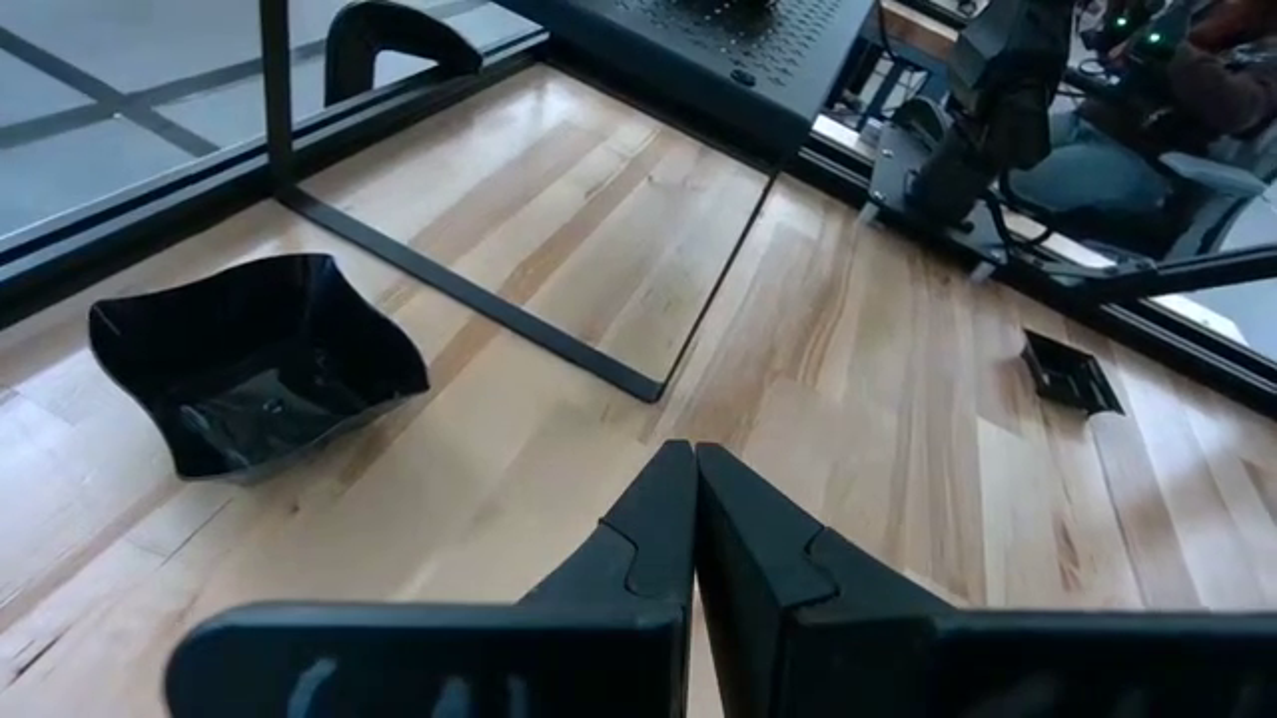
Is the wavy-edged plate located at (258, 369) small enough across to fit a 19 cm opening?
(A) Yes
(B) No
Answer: A
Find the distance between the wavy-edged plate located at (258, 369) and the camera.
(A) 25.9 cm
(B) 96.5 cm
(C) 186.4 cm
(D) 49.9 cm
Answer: A
